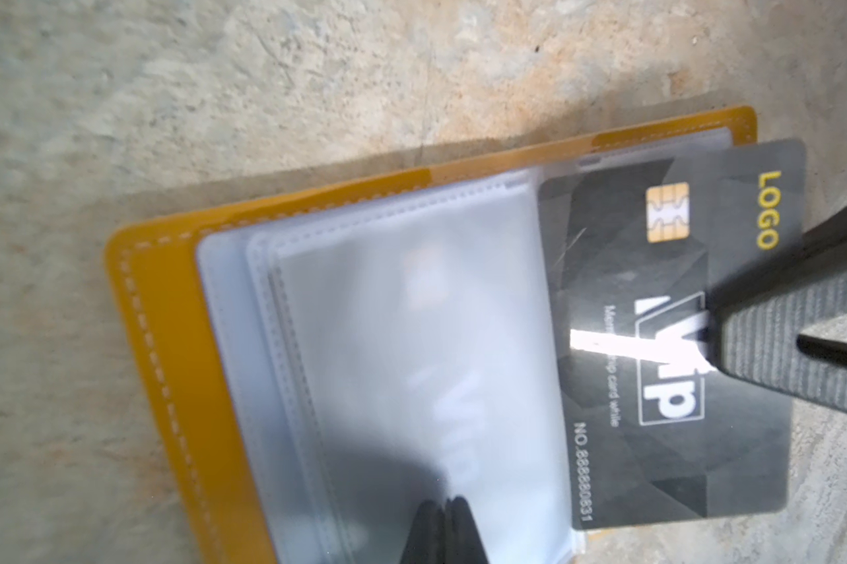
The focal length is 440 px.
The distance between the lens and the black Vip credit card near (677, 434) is 107 millimeters.
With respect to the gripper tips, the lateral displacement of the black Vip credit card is 56 millimeters to the right.
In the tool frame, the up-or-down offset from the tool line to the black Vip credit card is 5 millimeters up.
